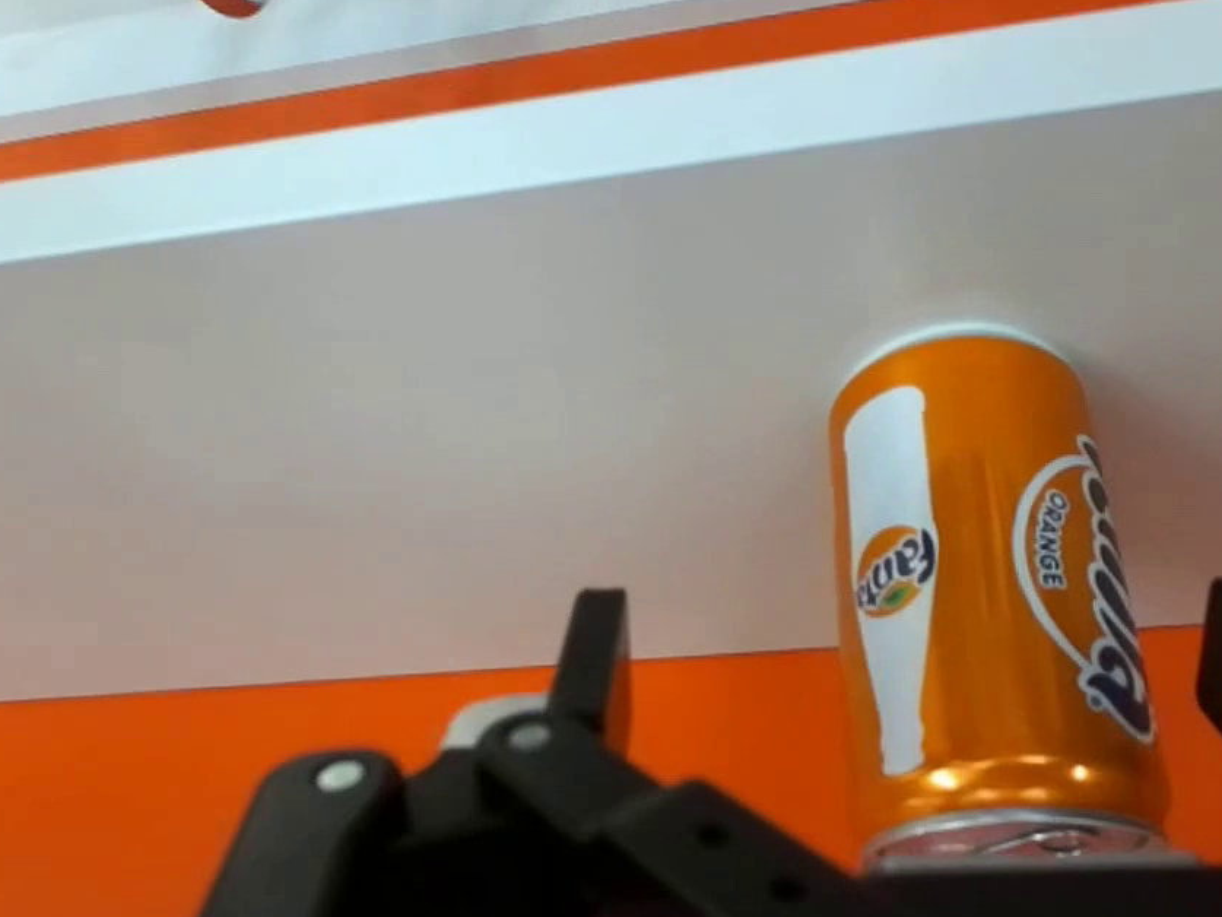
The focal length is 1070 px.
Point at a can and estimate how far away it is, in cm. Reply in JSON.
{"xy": [977, 576], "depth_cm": 18.5}
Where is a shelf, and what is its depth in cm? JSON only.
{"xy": [282, 431], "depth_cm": 26.1}
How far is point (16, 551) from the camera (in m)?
0.312
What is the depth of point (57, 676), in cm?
39.0
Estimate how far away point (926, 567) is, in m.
0.190
